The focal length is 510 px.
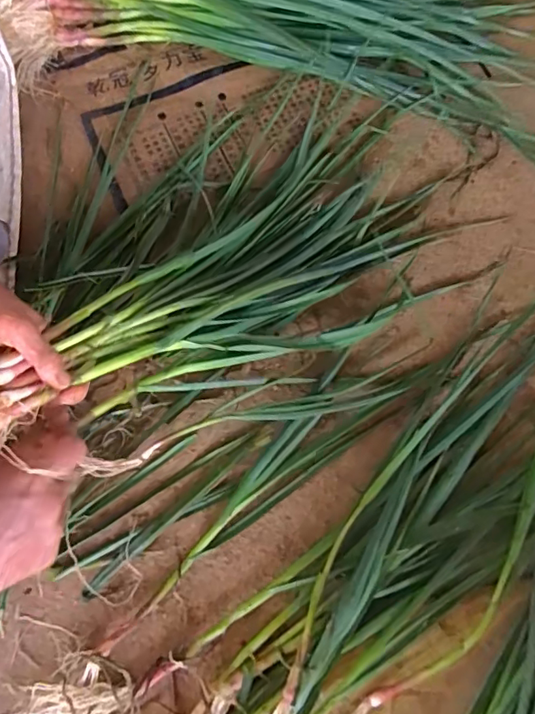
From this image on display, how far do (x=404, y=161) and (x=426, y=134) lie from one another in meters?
0.047

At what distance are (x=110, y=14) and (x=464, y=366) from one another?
583 millimetres

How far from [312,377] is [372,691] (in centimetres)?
27.3

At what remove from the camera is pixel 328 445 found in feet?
1.749

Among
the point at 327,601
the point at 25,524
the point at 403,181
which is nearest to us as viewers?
the point at 25,524

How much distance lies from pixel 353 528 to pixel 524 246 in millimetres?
368

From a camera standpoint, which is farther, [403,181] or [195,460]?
[403,181]

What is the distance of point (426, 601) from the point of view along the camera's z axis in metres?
0.498

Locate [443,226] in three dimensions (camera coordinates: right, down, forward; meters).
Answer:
(0.195, -0.159, 0.606)

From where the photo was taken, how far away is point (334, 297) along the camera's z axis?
565 mm

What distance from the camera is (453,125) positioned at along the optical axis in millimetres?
628

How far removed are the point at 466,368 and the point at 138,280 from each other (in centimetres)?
34.9

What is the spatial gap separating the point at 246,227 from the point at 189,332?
159mm

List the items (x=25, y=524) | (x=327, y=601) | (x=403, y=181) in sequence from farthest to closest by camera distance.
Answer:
(x=403, y=181), (x=327, y=601), (x=25, y=524)

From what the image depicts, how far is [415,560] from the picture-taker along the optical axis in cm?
50.1

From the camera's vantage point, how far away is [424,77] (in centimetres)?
62.3

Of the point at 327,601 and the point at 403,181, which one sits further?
the point at 403,181

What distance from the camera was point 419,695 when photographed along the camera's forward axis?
504 millimetres

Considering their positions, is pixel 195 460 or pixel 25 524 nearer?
pixel 25 524

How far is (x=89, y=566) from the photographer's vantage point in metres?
0.476

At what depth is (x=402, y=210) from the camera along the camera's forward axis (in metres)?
0.598

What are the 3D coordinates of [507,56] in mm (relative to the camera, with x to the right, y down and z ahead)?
(297, -389, 653)

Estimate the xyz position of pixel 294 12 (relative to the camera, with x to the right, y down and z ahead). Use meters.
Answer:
(0.029, -0.418, 0.579)
